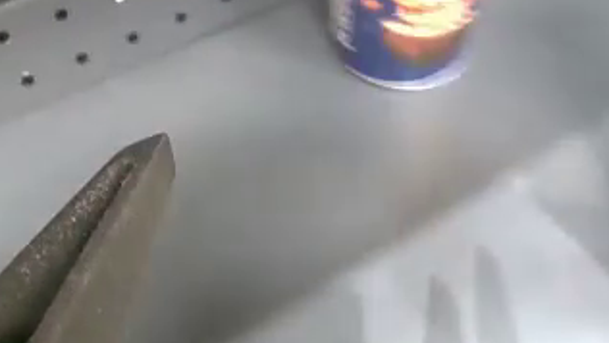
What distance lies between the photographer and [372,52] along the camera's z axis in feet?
0.941

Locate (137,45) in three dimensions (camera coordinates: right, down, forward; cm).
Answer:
(-7.6, -5.8, 30.5)

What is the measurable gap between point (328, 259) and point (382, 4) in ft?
0.359

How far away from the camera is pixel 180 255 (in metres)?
0.241

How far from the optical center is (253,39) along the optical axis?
320 millimetres

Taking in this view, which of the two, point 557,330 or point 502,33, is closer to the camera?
point 557,330

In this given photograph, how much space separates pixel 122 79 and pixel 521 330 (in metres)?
0.210

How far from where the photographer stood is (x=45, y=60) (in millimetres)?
285

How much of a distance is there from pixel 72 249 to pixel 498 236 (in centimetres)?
18.9

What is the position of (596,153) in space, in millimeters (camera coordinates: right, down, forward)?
(134, -9, 277)

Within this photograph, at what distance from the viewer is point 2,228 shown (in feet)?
0.833

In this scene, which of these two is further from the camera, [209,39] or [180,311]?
[209,39]

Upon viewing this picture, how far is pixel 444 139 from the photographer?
0.922 feet

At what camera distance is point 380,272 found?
0.774ft

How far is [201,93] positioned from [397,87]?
91 millimetres

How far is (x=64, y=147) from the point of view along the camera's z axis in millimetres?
281

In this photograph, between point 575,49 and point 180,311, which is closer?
point 180,311

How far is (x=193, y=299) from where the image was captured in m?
0.228

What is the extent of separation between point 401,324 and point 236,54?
0.522 feet

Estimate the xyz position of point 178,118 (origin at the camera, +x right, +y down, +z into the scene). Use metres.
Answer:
(-0.055, -0.023, 0.289)

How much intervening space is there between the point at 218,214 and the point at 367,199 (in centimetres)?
6.0
